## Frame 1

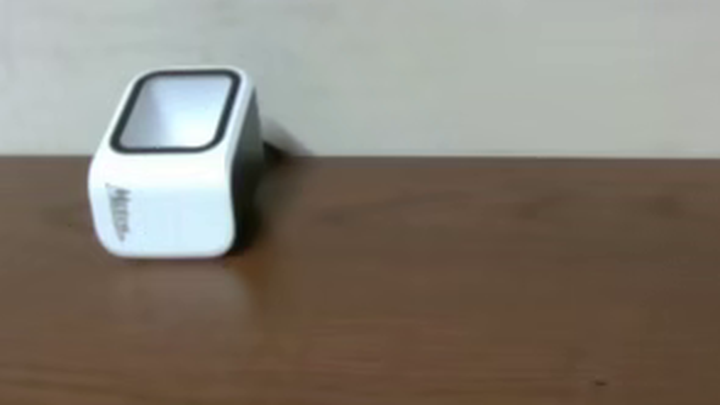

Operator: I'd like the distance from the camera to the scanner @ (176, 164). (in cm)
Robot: approximately 48.4 centimetres
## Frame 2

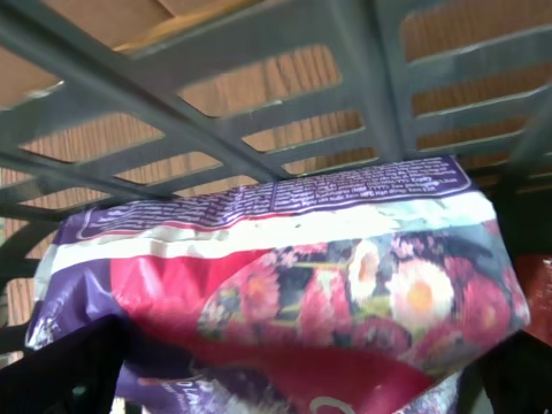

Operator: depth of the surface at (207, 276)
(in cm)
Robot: approximately 8.8 centimetres
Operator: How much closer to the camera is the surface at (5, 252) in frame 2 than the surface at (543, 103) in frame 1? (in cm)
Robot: 45.4 centimetres
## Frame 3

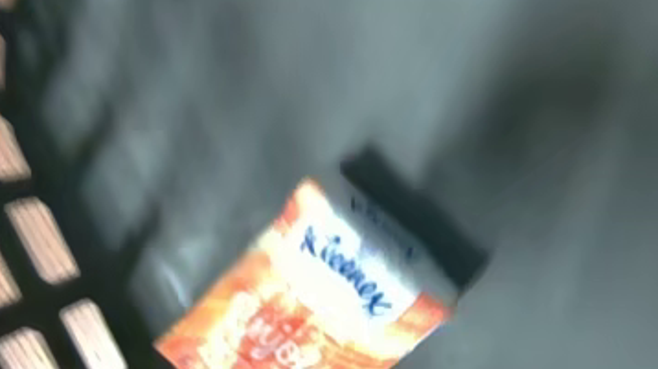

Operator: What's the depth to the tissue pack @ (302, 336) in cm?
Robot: approximately 16.4 centimetres
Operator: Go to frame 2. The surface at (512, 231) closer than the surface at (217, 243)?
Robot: nope
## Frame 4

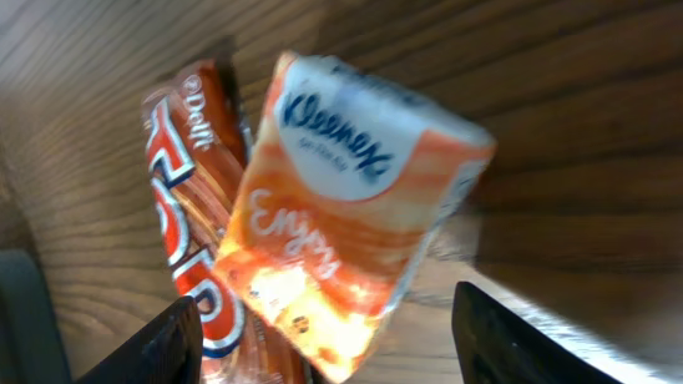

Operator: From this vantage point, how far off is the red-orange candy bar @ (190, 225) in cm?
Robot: approximately 13.4 centimetres
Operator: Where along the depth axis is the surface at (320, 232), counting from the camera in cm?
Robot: approximately 9.9 centimetres
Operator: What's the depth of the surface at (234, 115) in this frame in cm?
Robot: approximately 14.2 centimetres
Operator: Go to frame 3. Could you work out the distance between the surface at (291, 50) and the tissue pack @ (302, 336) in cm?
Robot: approximately 8.6 centimetres
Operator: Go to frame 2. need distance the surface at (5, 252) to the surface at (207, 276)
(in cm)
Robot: approximately 8.2 centimetres
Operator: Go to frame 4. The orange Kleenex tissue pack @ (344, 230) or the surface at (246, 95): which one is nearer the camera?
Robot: the orange Kleenex tissue pack @ (344, 230)
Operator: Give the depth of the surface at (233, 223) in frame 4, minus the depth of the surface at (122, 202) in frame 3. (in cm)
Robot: -9.3 centimetres
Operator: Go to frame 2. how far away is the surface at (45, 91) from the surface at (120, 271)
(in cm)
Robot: approximately 4.9 centimetres
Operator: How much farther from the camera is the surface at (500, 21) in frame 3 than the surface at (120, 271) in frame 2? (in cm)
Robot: 7.1 centimetres
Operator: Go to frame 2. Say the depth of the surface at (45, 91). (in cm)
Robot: approximately 5.6 centimetres
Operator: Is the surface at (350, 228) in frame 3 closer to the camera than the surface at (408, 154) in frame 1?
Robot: yep
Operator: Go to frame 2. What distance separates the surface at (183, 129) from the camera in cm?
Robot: approximately 7.3 centimetres
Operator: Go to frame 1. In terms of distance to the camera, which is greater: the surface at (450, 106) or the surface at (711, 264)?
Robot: the surface at (450, 106)
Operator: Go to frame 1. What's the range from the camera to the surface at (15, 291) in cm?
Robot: approximately 49.1 centimetres
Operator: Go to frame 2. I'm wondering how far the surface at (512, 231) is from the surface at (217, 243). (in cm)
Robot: approximately 13.1 centimetres
